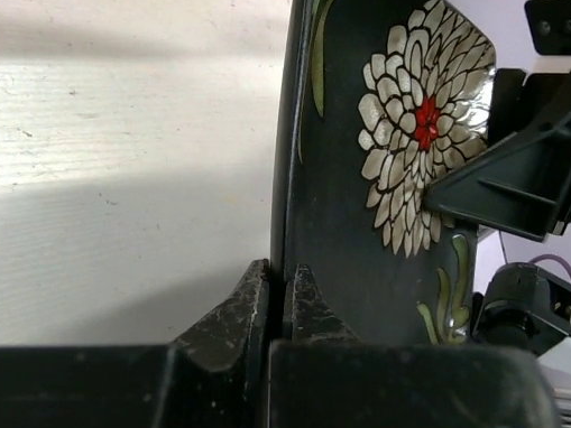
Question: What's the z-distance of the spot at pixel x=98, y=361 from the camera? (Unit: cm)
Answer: Approx. 3.4cm.

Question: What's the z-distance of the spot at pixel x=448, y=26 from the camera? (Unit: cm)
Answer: Approx. 21.7cm.

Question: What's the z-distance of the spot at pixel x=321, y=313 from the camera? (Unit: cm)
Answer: Approx. 9.6cm.

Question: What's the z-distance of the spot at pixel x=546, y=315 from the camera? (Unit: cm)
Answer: Approx. 38.6cm.

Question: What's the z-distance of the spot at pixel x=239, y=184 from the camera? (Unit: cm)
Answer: Approx. 34.2cm.

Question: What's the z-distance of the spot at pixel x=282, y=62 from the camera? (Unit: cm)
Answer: Approx. 40.2cm.

